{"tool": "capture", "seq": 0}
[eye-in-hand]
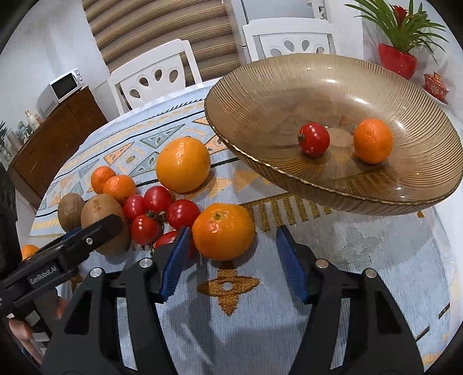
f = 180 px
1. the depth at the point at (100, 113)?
136.8 centimeters
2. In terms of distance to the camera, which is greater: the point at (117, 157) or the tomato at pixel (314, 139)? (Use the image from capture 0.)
The point at (117, 157)
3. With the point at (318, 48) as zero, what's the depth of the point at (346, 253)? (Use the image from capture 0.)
-35.4 centimeters
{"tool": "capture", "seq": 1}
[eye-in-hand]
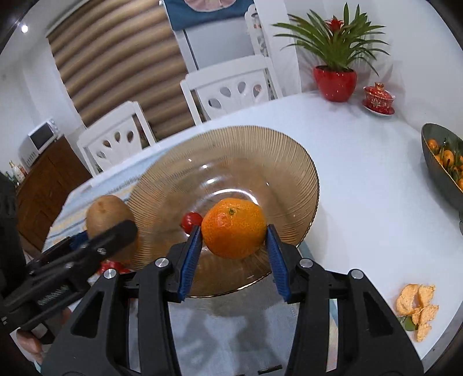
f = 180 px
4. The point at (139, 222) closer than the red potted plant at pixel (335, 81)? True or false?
True
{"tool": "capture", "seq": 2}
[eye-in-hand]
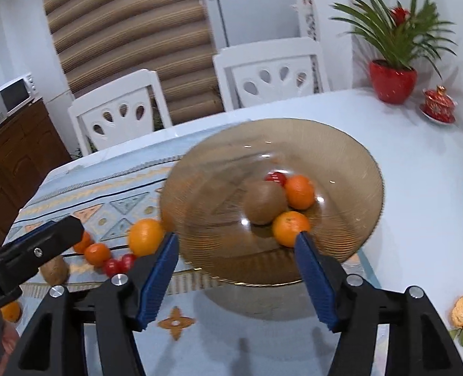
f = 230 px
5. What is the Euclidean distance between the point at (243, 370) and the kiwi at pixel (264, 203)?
19.2 centimeters
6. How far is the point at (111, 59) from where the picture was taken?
142.1 centimeters
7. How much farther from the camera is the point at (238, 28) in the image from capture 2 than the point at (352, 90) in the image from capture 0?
72.8 centimeters
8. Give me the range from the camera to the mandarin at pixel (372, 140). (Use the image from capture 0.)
12.1 centimeters
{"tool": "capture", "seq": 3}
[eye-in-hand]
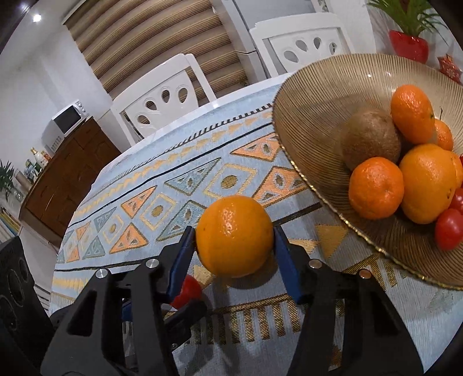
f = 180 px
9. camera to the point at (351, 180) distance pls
9.7 centimeters
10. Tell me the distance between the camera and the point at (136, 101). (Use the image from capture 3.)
53.3 centimeters
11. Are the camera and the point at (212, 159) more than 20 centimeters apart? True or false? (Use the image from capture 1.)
True
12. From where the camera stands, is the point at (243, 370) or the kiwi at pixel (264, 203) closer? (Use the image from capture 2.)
The point at (243, 370)
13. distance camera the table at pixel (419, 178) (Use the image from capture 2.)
30.5 centimeters
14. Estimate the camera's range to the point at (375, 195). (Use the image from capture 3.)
7.9 centimeters
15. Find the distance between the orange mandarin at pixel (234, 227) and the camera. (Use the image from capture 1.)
10.5 centimeters
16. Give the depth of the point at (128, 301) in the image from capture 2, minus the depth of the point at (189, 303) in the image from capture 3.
-2.9 centimeters
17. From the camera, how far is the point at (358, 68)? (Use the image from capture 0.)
17.3 centimeters
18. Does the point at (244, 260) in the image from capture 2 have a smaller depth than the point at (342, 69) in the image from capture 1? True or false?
True
